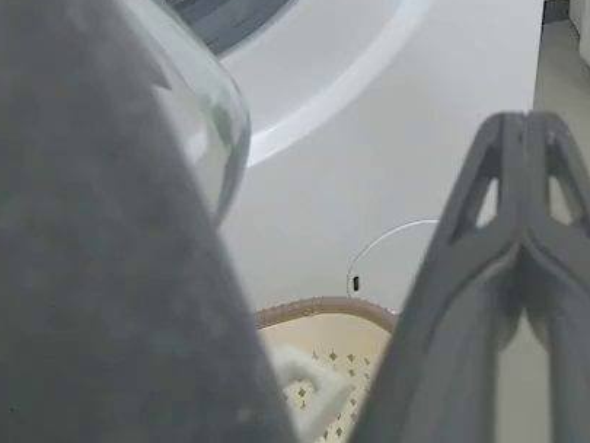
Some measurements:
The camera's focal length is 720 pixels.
What distance separates the spot at pixel (394, 222) from the spot at pixel (391, 146) in cm?

8.0 centimetres

the depth at the spot at pixel (380, 21) in cm?

49.9 centimetres

For my depth test, please say which of the spot at pixel (286, 45) and the spot at pixel (394, 222) is the farther object.

The spot at pixel (394, 222)

farther from camera: the spot at pixel (216, 2) or the spot at pixel (391, 156)?

The spot at pixel (391, 156)

quick q: the spot at pixel (447, 18) under 30 centimetres from the cam? Answer yes or no.

No

Based on this photo, what's the distance between the spot at pixel (286, 45) and the spot at pixel (447, 18) in cm?

11.2 centimetres

